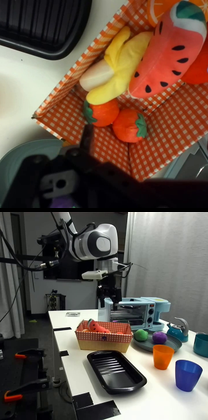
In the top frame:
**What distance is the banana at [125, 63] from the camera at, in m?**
0.268 m

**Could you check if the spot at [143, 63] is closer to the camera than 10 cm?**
nope

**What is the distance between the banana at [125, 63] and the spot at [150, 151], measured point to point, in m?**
0.135 m

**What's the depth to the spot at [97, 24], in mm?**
307 mm

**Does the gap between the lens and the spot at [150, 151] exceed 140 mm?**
yep

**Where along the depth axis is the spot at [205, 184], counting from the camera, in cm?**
9.3 cm

